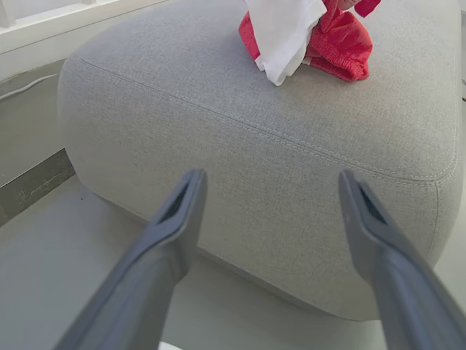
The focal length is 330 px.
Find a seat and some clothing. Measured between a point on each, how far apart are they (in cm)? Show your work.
Seat: pixel (262, 151), depth ≈ 34.6 cm
Clothing: pixel (335, 43), depth ≈ 37.3 cm
Offset across the image ≈ 14.8 cm
Depth offset = 37.3 - 34.6 = 2.7 cm
Distance = √(offset across the image² + depth offset²) = √(14.8² + 2.7²) = 15.0 cm
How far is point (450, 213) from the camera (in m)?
0.343
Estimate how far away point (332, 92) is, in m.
0.372
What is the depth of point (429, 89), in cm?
41.6
